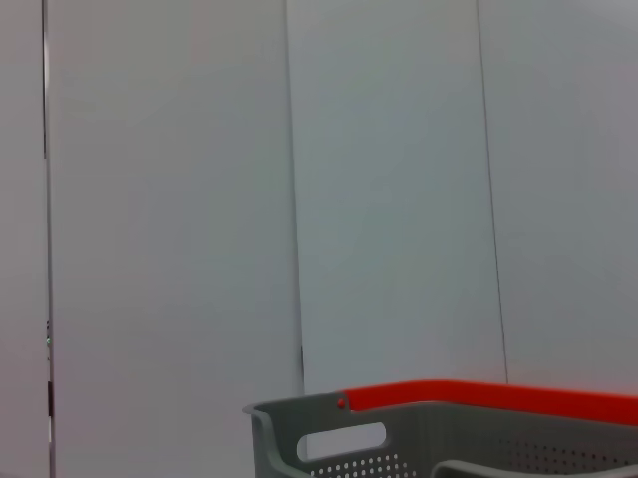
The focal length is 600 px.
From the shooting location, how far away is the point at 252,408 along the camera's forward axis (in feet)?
1.83

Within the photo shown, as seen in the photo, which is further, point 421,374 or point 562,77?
point 421,374

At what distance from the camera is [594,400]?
0.53m

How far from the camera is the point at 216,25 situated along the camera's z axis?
3.128 ft

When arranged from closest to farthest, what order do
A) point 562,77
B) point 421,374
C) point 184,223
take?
1. point 562,77
2. point 421,374
3. point 184,223

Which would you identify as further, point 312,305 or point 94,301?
point 312,305

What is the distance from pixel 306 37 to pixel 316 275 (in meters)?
0.38

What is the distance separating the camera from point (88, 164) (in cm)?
83.8

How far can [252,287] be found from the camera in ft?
3.06

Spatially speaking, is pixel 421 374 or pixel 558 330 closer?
pixel 558 330

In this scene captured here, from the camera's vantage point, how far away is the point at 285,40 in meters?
1.01

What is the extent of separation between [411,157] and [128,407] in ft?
1.65

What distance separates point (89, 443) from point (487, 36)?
2.282 ft

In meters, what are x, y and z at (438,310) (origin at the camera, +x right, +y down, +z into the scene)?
(0.135, 0.082, 0.720)

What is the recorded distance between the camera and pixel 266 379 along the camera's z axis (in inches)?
36.45

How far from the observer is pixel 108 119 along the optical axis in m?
0.86

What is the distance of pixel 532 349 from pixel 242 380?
0.46 metres

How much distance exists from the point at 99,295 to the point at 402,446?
44.8cm

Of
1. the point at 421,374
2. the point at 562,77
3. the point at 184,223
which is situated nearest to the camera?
the point at 562,77

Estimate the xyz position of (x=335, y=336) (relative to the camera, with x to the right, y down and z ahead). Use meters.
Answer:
(0.015, 0.140, 0.890)

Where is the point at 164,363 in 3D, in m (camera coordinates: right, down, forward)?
(-0.225, 0.172, 0.852)

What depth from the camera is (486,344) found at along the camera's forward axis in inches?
25.89

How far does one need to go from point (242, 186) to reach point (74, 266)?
10.72 inches
